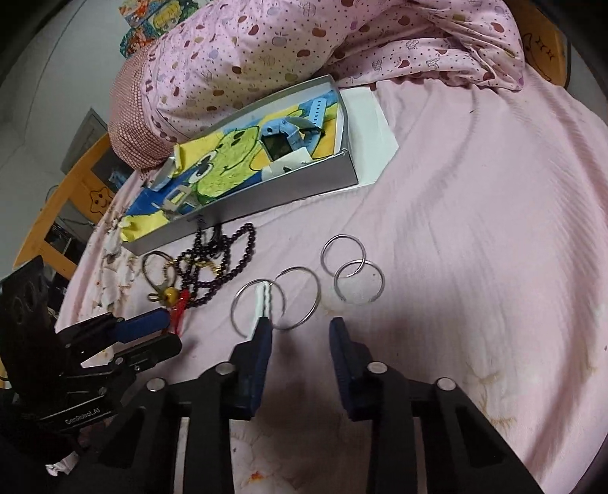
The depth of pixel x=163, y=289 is 225 mm.
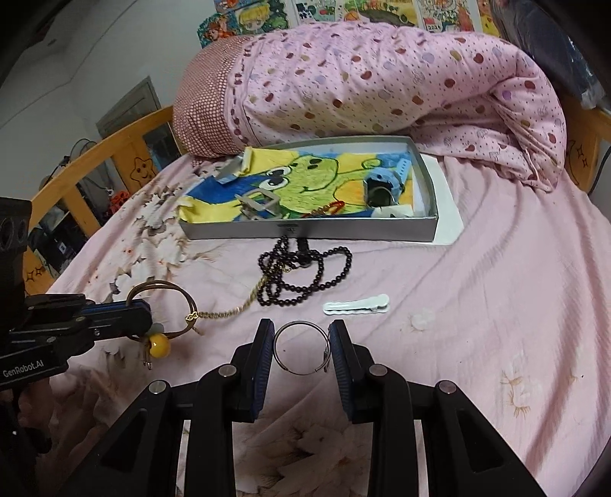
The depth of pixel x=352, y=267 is 227 mm.
